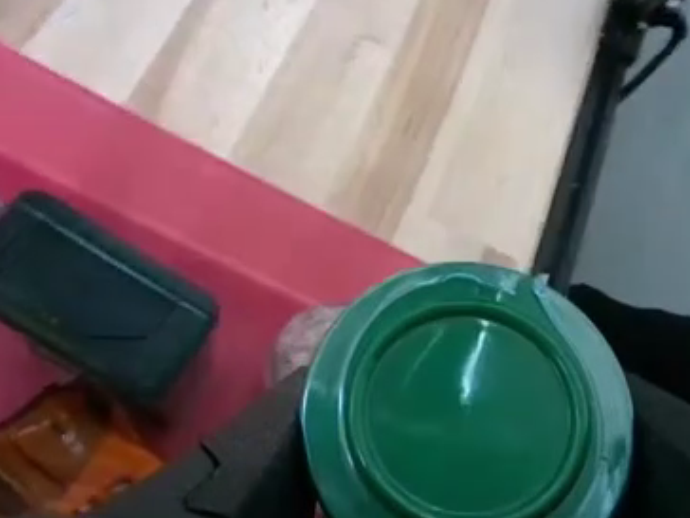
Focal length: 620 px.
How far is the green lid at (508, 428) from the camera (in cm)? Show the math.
Actual size: about 4.3 cm
Edge pixels: (304, 428), (630, 428)
Apparent size = 630 - 304 = 326 px
Distance from the camera = focal length * actual size / apparent size = 620 * 4.3 / 326 = 8.2 cm
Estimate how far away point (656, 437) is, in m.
0.08
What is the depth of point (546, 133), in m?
0.29
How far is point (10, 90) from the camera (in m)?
0.23
